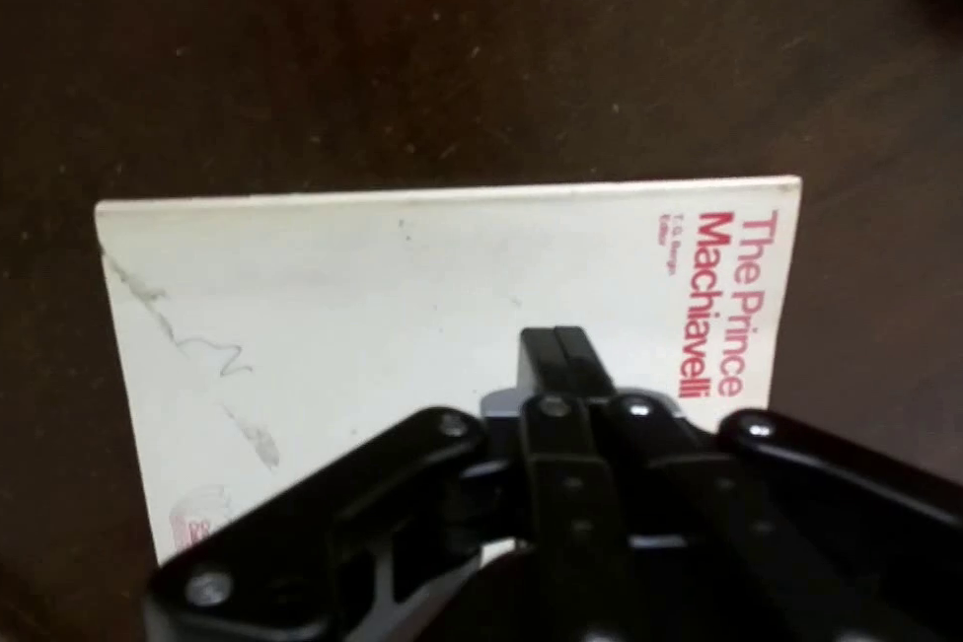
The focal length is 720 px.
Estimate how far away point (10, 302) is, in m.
0.203
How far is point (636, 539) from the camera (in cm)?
9.9
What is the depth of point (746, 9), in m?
0.186
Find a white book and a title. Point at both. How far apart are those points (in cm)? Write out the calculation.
White book: pixel (323, 313), depth: about 20.8 cm
Title: pixel (726, 303), depth: about 21.5 cm
Gap across the image: about 11.9 cm
Depth gap = 21.5 - 20.8 = 0.7 cm
Total distance = sqrt(gap across the image^2 + depth gap^2) = sqrt(11.9^2 + 0.7^2) = 11.9 cm
